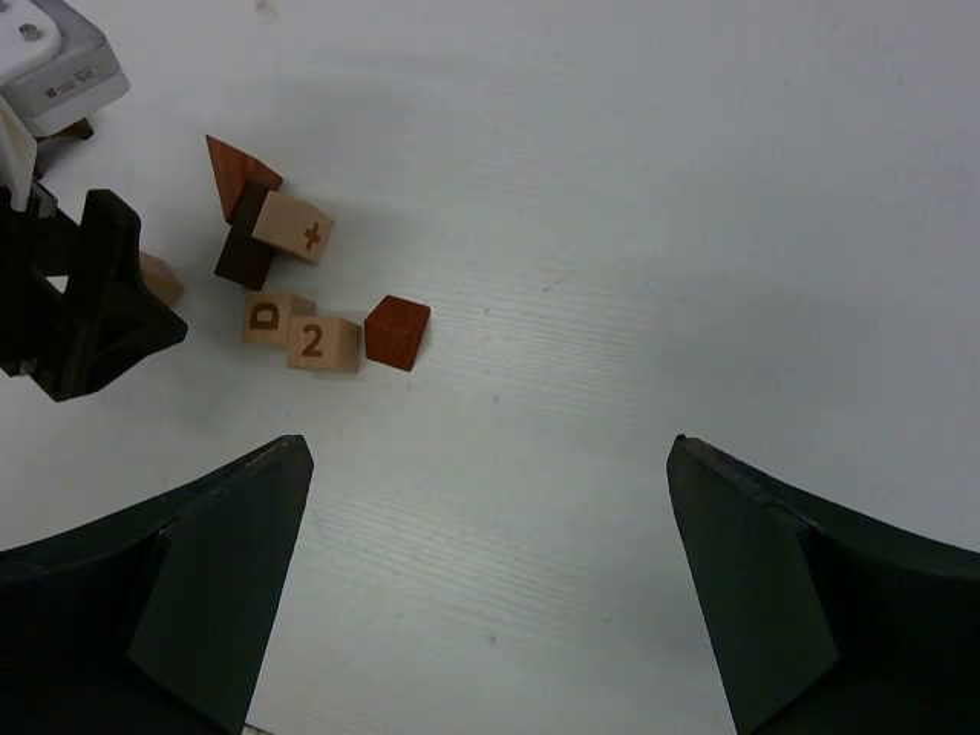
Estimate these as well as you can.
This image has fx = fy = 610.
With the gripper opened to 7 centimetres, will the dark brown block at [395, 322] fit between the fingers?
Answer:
yes
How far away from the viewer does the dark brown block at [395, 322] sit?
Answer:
roughly 0.339 metres
